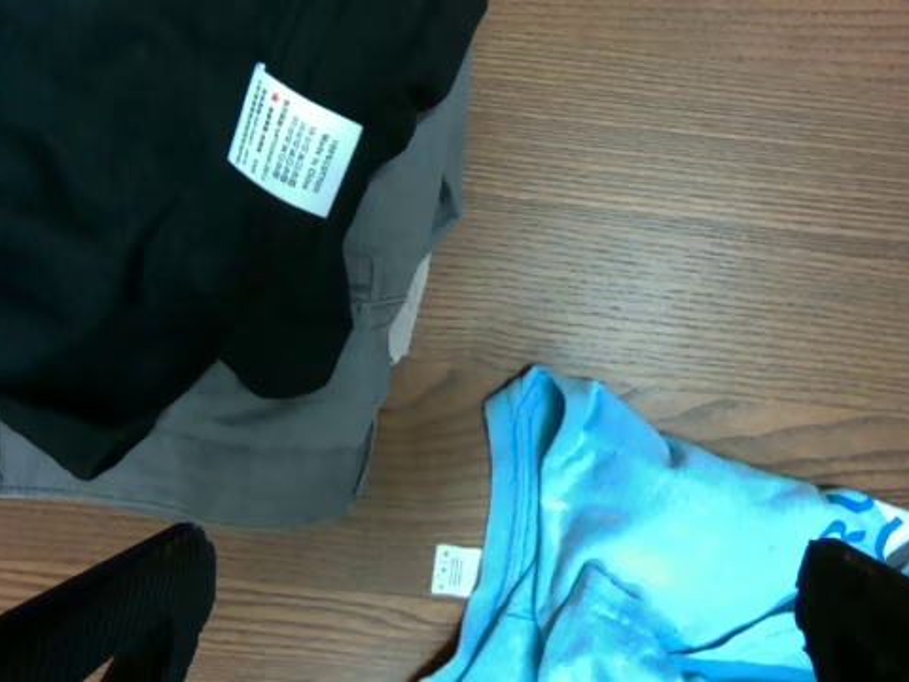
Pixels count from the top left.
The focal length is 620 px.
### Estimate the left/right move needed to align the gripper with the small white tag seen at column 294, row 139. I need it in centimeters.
5.2 centimeters left

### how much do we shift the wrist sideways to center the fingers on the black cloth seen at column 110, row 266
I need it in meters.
0.110 meters left

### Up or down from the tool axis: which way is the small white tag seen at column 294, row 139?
up

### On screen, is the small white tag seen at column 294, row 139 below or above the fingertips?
above

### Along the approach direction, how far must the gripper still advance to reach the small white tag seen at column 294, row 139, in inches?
3.4 inches

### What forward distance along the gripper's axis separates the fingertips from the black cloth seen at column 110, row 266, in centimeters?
9.0 centimeters

